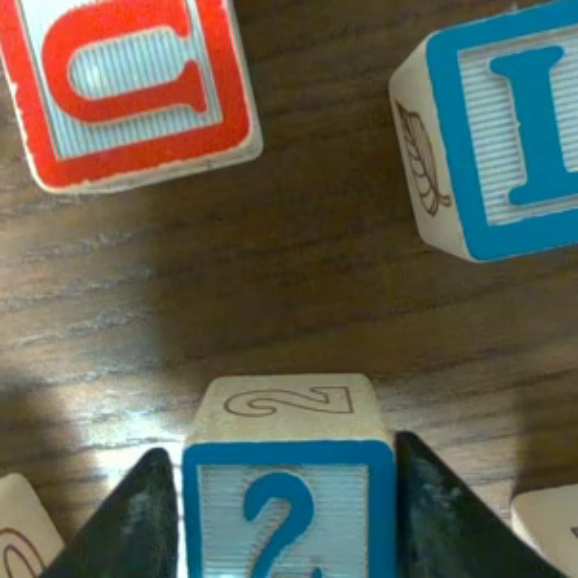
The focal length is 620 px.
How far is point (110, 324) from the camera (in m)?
0.116
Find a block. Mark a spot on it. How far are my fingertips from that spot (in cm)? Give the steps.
Where the fingertips would meet: at (264, 497), depth ≈ 9.5 cm
Block: at (536, 110), depth ≈ 7.8 cm
Ahead = object depth - fingertip depth = 7.8 - 9.5 = -1.7 cm
Right of the fingertips ≈ 3.4 cm
Down from the fingertips ≈ -5.5 cm
Total distance = √(ahead² + right² + down²) = √((-1.7)² + 3.4² + (-5.5)²) = 6.7 cm
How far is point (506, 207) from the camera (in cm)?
8.0
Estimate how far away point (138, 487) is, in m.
0.079
